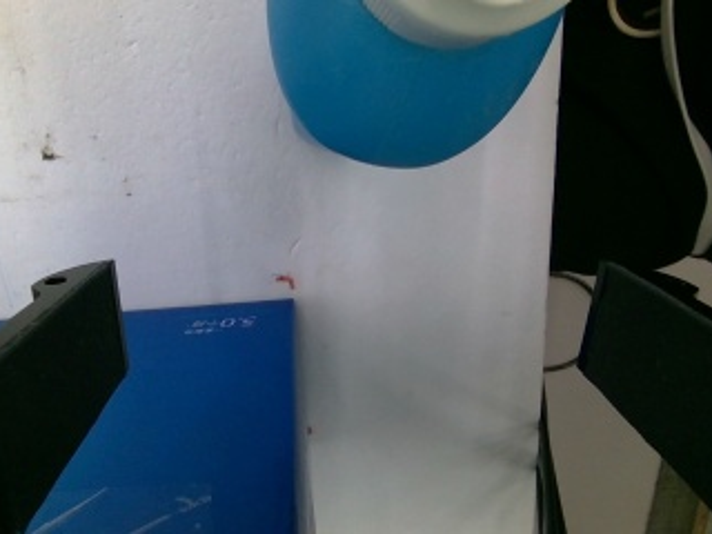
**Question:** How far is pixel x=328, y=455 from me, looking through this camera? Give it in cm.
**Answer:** 30.0 centimetres

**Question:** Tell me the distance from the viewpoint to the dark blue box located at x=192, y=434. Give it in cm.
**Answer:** 15.4 centimetres

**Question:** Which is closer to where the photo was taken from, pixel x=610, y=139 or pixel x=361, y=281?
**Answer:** pixel x=361, y=281

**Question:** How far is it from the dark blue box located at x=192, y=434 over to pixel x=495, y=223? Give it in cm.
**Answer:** 19.2 centimetres

